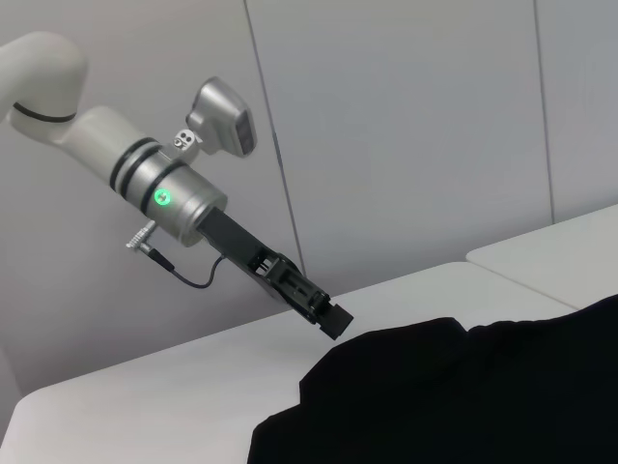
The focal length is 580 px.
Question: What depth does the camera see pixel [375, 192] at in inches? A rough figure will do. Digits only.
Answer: 33

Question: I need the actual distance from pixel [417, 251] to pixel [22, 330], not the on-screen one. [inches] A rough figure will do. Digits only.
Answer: 22

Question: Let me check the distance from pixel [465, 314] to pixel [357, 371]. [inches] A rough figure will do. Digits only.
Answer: 7

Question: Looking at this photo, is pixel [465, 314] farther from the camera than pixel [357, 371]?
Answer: Yes

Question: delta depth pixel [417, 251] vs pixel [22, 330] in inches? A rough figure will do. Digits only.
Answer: 5

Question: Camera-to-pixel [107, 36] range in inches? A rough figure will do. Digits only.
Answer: 27

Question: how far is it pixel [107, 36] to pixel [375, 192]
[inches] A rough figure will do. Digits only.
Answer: 16

